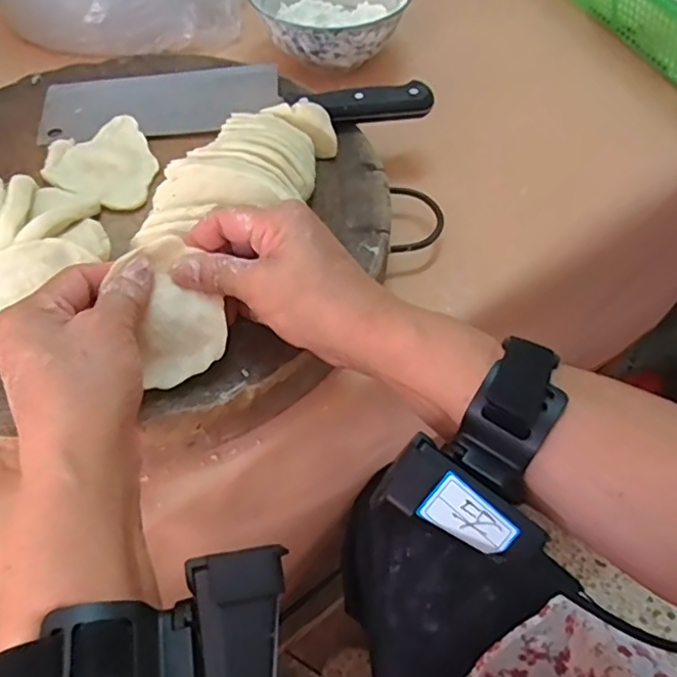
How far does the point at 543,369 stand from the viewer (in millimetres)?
280

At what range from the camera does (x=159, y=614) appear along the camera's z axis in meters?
0.23

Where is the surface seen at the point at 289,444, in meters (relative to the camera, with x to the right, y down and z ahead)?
(-0.029, 0.063, 0.355)

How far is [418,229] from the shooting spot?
447 millimetres

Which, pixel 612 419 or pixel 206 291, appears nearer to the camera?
pixel 612 419

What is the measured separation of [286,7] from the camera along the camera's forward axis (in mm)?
579

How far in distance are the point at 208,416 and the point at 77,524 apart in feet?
0.35

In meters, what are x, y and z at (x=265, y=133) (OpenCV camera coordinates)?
(-0.047, -0.133, 0.386)

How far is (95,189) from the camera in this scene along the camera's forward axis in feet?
1.31

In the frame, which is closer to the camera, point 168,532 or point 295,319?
point 295,319

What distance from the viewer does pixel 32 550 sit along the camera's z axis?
210 mm

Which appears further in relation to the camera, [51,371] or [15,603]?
[51,371]

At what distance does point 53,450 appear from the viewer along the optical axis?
22.6cm

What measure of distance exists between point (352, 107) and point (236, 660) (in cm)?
36.3

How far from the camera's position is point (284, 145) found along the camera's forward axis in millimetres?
387

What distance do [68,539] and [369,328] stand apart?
15.6cm

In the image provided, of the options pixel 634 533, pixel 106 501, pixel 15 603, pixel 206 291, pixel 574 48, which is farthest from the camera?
pixel 574 48

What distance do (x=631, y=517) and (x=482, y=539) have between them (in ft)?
0.21

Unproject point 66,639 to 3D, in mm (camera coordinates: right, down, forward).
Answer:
(-89, 99, 195)

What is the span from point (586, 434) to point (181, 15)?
0.53m

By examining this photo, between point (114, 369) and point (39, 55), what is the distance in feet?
1.58

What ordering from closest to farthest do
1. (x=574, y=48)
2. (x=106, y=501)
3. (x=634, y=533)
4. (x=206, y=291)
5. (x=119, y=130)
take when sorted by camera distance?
(x=106, y=501) → (x=634, y=533) → (x=206, y=291) → (x=119, y=130) → (x=574, y=48)

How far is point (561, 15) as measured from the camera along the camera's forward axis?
0.62 meters
